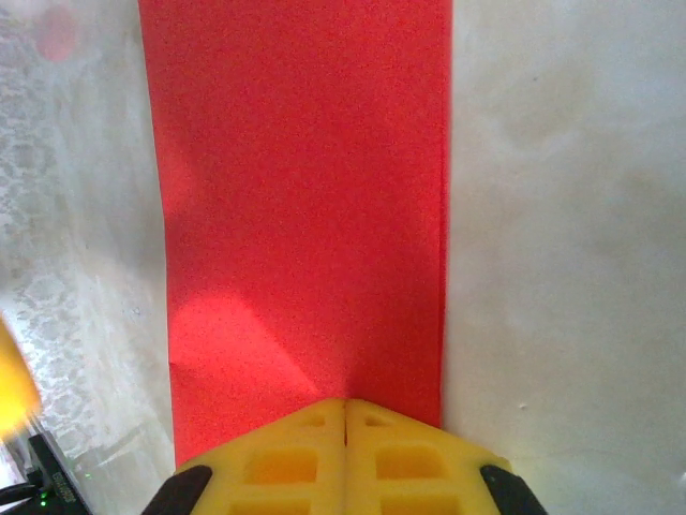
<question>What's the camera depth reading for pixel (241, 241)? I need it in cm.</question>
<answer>Depth: 11.0 centimeters.</answer>
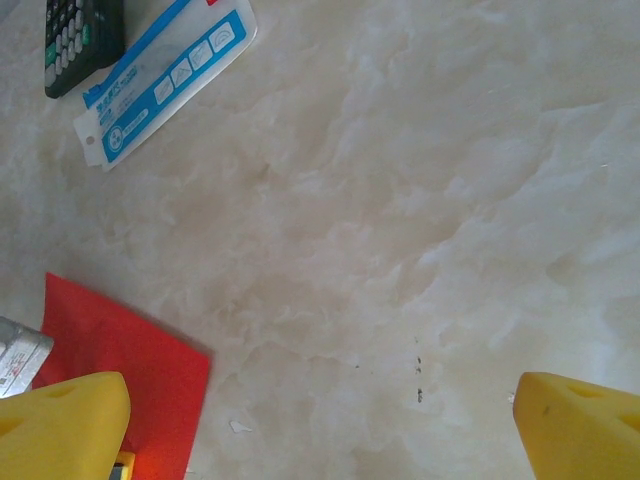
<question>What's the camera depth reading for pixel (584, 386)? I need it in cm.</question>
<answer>Depth: 8.0 centimeters.</answer>
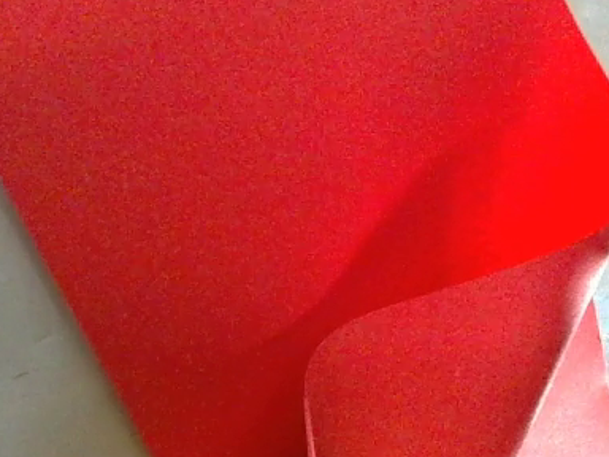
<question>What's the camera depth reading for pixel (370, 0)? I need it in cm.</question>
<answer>Depth: 9.1 centimeters.</answer>
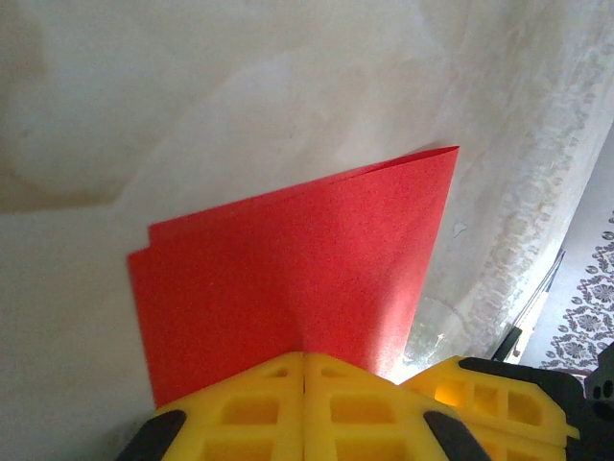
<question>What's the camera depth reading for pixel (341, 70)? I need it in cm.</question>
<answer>Depth: 6.8 centimeters.</answer>
